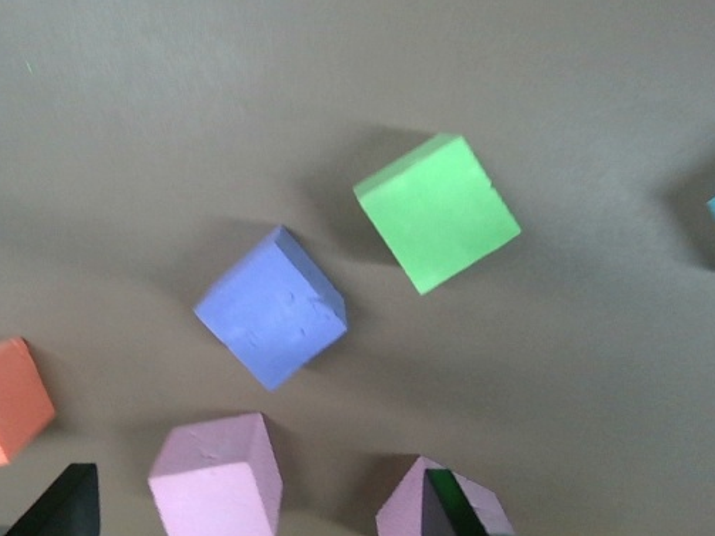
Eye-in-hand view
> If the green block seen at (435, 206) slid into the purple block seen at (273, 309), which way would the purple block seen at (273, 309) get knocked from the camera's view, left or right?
Left.
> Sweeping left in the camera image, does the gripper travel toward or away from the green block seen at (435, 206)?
Away from.
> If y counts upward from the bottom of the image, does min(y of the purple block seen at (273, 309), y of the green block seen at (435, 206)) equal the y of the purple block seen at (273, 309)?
Yes.
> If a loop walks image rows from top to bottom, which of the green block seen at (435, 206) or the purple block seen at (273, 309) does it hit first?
The green block.
